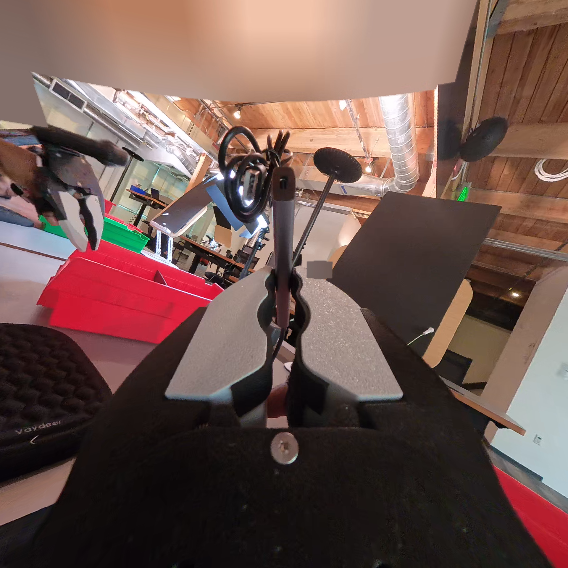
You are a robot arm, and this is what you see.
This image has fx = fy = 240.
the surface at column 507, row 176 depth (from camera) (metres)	3.179
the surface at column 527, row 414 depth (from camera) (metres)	3.288
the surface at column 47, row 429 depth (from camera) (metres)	0.171
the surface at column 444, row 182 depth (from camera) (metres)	2.522
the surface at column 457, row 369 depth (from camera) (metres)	2.049
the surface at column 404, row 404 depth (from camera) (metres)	0.062
